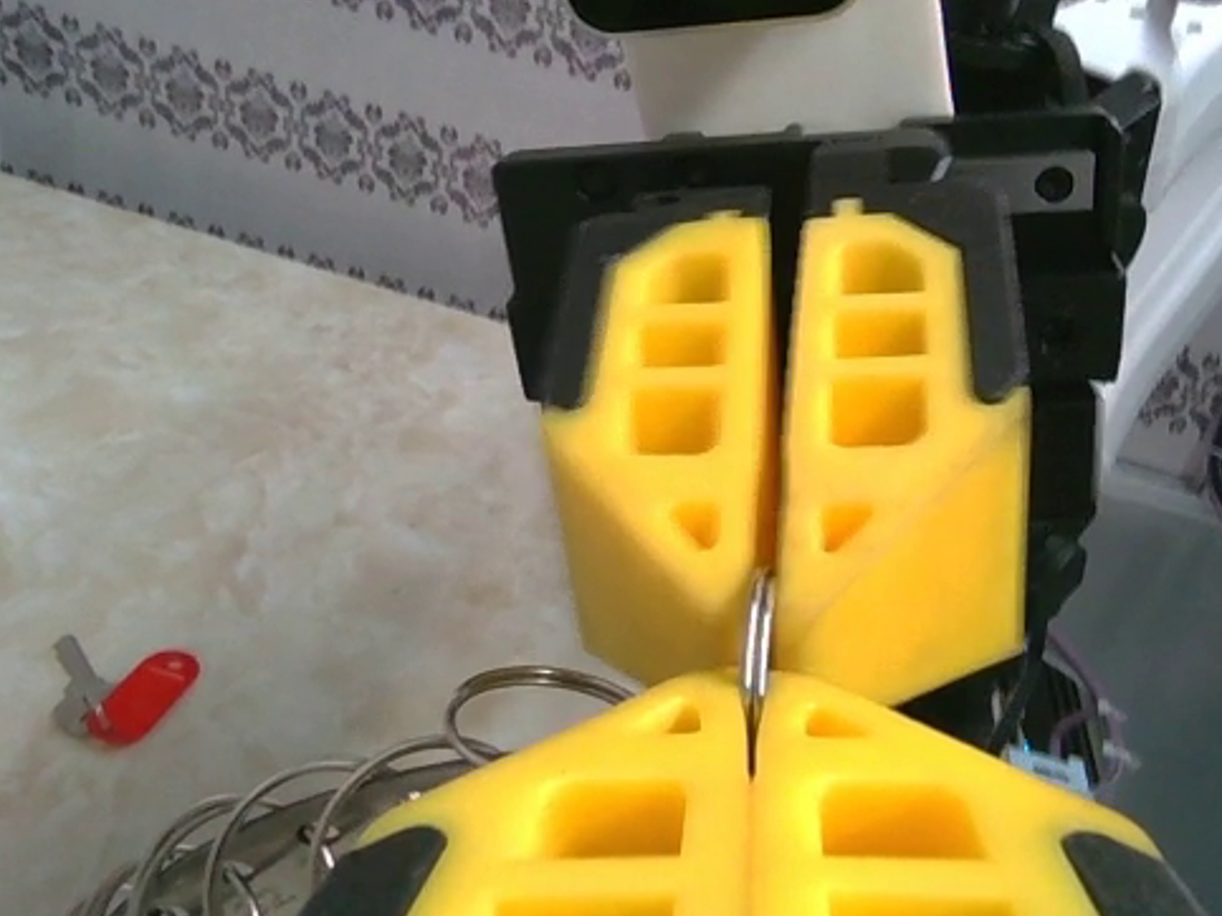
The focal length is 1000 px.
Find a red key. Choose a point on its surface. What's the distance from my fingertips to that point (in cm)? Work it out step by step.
Where the fingertips would meet: pixel (753, 725), depth ≈ 9.4 cm
Red key: pixel (168, 671), depth ≈ 38.7 cm
Forward = object depth − fingertip depth = 38.7 − 9.4 = 29.3 cm
Right of the fingertips ≈ -22.7 cm
Down from the fingertips ≈ 8.7 cm
Distance = √(forward² + right² + down²) = √(29.3² + (-22.7)² + 8.7²) = 38.1 cm
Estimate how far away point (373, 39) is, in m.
0.717
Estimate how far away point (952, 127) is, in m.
0.158
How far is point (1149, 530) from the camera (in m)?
0.695
